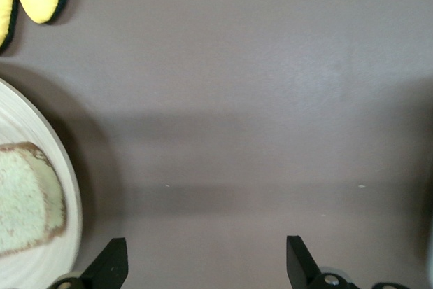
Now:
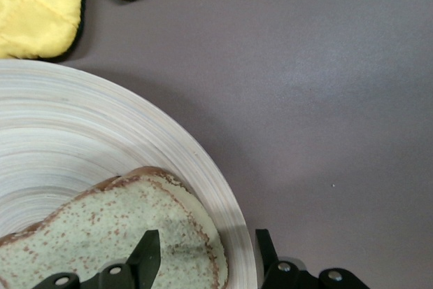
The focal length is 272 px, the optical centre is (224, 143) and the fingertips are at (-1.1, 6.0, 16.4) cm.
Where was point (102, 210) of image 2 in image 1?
out of view
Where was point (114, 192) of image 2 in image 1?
[0, 154]
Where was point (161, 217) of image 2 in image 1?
[22, 176]
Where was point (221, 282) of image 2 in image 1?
[51, 225]
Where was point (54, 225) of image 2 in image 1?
out of view
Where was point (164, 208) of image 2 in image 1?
[24, 171]
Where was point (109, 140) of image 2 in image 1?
[8, 119]
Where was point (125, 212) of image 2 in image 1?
[4, 168]
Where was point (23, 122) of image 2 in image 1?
out of view
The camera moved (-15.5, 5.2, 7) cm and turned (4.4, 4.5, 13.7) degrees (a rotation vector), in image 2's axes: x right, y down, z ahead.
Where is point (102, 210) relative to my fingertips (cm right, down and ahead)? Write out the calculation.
In image 1: out of view, so can't triangulate
Depth by eye ~ 16.5 cm
Right of the camera ~ -7.5 cm
Down from the camera ~ 4.2 cm
Offset = (right, down, depth) - fingertips = (-7.5, 4.2, 16.5) - (-1.1, 6.0, 16.4) = (-6.4, -1.8, 0.1) cm
If I closed now, would that point be between the fingertips? no
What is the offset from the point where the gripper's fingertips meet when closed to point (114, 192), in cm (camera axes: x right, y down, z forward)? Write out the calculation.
In image 1: (0, 154)
Lens distortion: small
With the camera's turn undone = (0, 154) rotated by (-4.4, -4.5, -13.7) degrees = (-29, 237)
Shift in x = -29 - 114 = -143 px
Pixels from centre = -29 - 224 = -253 px
Depth = (focal length * move right - pixels from centre * move ahead) / shift = (272 * (-15.5) - (-253) * 7) / (-143) = (-4216 - (-1771)) / (-143) = -2445 / (-143) = 17.1 cm
Right of the camera = (x - centre x) * depth / focal length = (114 - 224) * 17.1 / 272 = -6.9 cm
Down from the camera = (y - centre y) * depth / focal length = (192 - 143) * 17.1 / 272 = 3.1 cm
Offset = (right, down, depth) - fingertips = (-6.9, 3.1, 17.1) - (-1.1, 6.0, 16.4) = (-5.8, -2.9, 0.7) cm
If I closed now, would that point be between the fingertips? no
